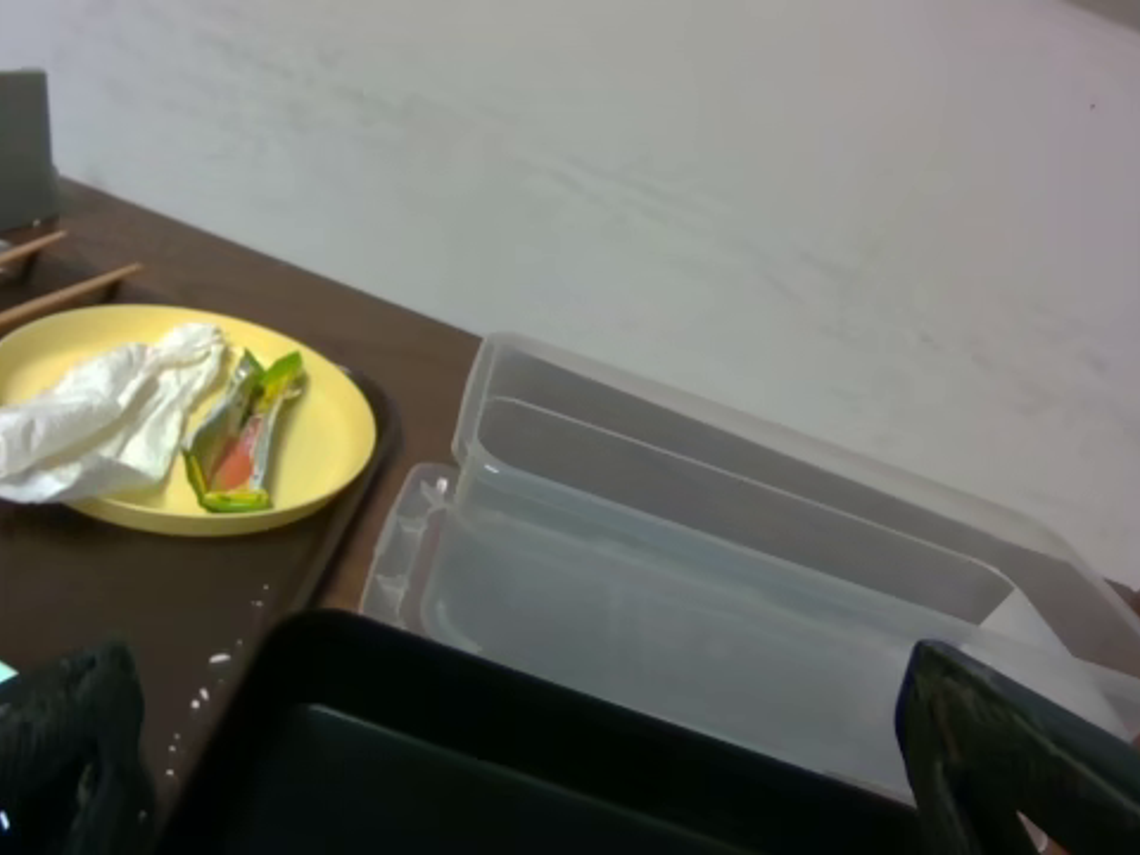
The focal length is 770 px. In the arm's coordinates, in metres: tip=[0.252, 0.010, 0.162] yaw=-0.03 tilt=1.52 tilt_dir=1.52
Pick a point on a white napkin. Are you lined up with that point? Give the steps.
White napkin: at (79, 442)
Going straight down, the gripper lands: below the picture
Error right in the picture: about -0.151 m
Error up in the picture: about 0.216 m
Picture right, in the arm's axes = (cos(yaw), sin(yaw)) = (cos(-0.03), sin(-0.03)) = (1.000, -0.030)
Picture up, in the arm's axes = (-sin(yaw), cos(yaw)) = (0.030, 1.000)
Move = error right * picture right + error up * picture up = -0.151 * (1.000, -0.030) + 0.216 * (0.030, 1.000) = (-0.145, 0.221) m
Target = tip + move = (0.252, 0.010) + (-0.145, 0.221) = (0.107, 0.231) m
Length of the move = sqrt((-0.145)^2 + 0.221^2) = 0.264 m
Lined up (within 0.02 m)? 0.264 >= 0.02, so no
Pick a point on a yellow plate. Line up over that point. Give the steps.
Yellow plate: at (328, 438)
Going straight down, the gripper lands: below the picture
Error right in the picture: about -0.056 m
Error up in the picture: about 0.293 m
Picture right, in the arm's axes = (cos(yaw), sin(yaw)) = (cos(-0.03), sin(-0.03)) = (1.000, -0.030)
Picture up, in the arm's axes = (-sin(yaw), cos(yaw)) = (0.030, 1.000)
Move = error right * picture right + error up * picture up = -0.056 * (1.000, -0.030) + 0.293 * (0.030, 1.000) = (-0.047, 0.295) m
Target = tip + move = (0.252, 0.010) + (-0.047, 0.295) = (0.205, 0.305) m
Length of the move = sqrt((-0.047)^2 + 0.295^2) = 0.299 m
Lined up already (within 0.02 m)? 0.299 >= 0.02, so no
